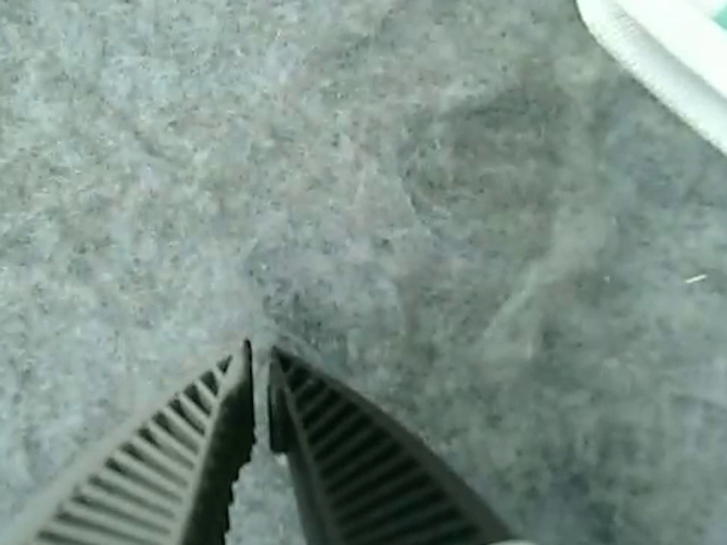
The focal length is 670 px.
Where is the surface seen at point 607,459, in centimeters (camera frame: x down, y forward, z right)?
(3.8, 13.9, 4.9)

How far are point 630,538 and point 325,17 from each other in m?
0.132

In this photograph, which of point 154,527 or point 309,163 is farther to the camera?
point 309,163

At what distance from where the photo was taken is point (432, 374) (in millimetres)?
145

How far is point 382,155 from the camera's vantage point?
154 mm

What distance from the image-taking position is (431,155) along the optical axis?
6.05 inches

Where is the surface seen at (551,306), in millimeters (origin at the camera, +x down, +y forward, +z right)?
(7, 144, 40)

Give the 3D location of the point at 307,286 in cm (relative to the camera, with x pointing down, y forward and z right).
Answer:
(0.3, 14.9, -1.2)

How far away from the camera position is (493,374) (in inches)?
5.62

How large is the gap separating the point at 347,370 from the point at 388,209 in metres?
0.037

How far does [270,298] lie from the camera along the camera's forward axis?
15.0 centimetres

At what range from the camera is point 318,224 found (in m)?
0.151

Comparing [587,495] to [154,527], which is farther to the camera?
[587,495]

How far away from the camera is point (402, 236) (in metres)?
0.150

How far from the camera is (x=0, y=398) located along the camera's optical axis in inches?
5.75

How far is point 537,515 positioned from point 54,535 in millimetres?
94

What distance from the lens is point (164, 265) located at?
15.2cm

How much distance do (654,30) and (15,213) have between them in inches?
5.90

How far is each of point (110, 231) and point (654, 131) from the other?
12.2 centimetres

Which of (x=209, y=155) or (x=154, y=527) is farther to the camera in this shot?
(x=209, y=155)

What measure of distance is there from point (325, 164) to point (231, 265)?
0.104 ft
